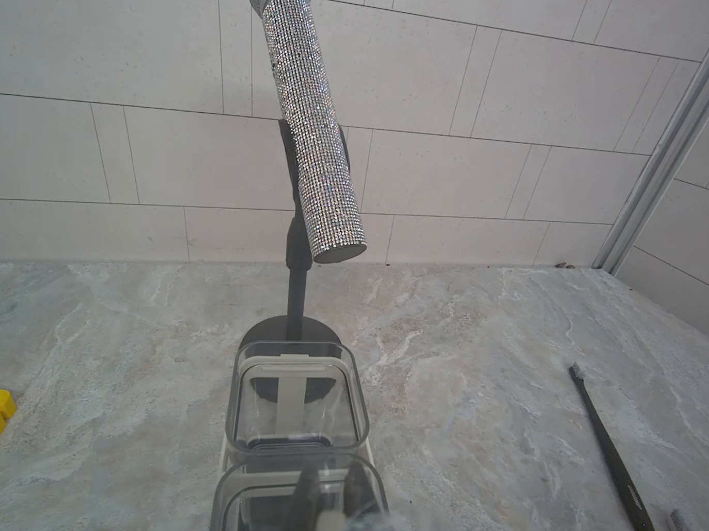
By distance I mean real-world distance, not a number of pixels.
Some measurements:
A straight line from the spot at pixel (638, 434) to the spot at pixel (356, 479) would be 40 centimetres long.
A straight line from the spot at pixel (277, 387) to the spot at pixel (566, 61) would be 57 centimetres long.
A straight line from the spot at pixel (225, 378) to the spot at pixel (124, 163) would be 31 centimetres long.
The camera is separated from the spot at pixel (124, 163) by 44 centimetres.
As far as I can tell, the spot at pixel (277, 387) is 24 centimetres from the camera.
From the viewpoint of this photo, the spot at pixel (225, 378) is 33 centimetres away.
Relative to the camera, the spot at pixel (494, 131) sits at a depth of 54 centimetres.
